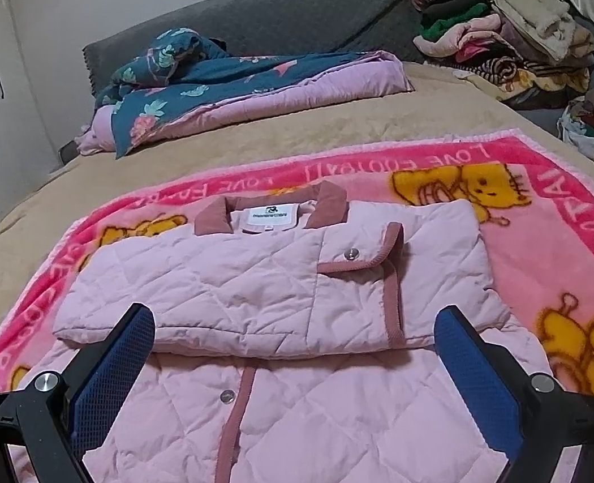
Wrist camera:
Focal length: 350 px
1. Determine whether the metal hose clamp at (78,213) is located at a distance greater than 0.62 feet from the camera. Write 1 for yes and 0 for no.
no metal hose clamp visible
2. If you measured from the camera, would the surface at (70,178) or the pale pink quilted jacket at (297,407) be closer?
the pale pink quilted jacket at (297,407)
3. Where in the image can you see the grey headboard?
(286,11)
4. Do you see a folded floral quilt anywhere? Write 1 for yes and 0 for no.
1
